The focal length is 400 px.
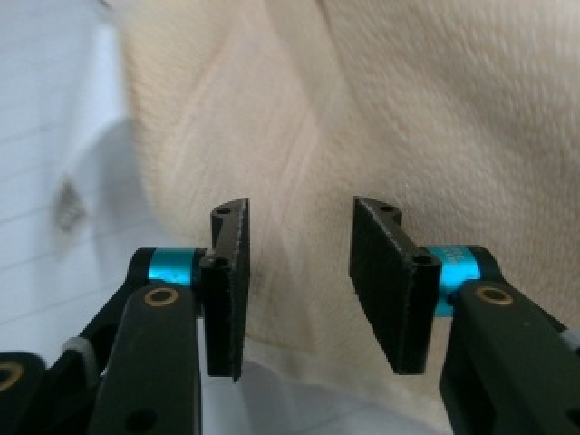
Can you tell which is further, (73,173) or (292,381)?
(73,173)

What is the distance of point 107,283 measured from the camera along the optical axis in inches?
4.99

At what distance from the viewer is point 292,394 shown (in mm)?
111

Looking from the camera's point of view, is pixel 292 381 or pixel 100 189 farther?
pixel 100 189

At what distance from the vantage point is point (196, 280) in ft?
0.256

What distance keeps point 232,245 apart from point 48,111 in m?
0.132

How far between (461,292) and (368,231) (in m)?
0.032

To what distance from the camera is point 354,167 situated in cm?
14.1

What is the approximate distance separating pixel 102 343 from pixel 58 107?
0.136 meters

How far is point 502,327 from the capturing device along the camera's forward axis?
0.213ft

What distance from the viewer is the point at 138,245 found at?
13.3cm

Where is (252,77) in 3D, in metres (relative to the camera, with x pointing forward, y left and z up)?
(0.159, 0.015, 0.057)

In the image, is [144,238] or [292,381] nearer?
[292,381]

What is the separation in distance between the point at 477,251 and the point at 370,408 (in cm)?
5.4

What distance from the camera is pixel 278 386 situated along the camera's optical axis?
0.112m

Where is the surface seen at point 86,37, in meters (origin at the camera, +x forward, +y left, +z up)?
(0.181, 0.098, 0.087)

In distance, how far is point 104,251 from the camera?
5.21 inches

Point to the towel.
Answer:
(466, 116)
